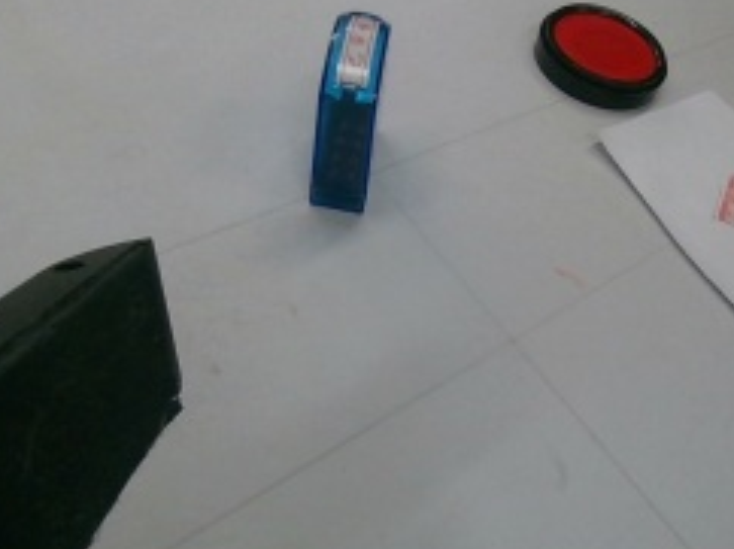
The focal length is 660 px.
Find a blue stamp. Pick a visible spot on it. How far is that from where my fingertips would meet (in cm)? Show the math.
Where the fingertips would meet: pixel (484, 299), depth: about 10.8 cm
Blue stamp: pixel (350, 110), depth: about 21.7 cm
Ahead = object depth - fingertip depth = 21.7 - 10.8 = 10.9 cm
Right of the fingertips: about -3.9 cm
Down from the fingertips: about -6.7 cm
Total distance = sqrt(ahead^2 + right^2 + down^2) = sqrt(10.9^2 + (-3.9)^2 + (-6.7)^2) = 13.4 cm
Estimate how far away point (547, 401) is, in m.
0.228
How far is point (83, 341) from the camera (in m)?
0.072
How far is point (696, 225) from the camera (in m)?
0.293
